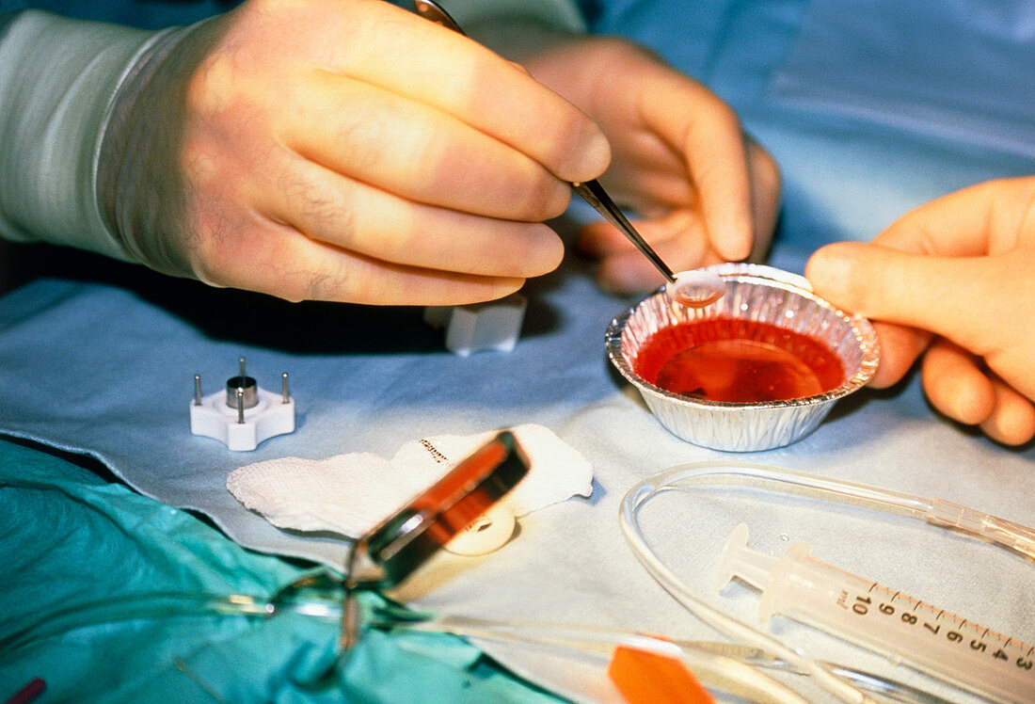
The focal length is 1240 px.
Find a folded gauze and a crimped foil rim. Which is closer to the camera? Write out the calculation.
Folded gauze: pixel (397, 479), depth ≈ 26.8 cm
Crimped foil rim: pixel (759, 280), depth ≈ 31.9 cm
Compare the depths: 26.8 < 31.9
Closer: folded gauze
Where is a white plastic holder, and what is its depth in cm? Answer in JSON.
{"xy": [479, 324], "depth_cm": 32.0}
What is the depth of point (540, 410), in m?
0.30
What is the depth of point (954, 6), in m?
0.42
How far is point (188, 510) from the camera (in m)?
0.26
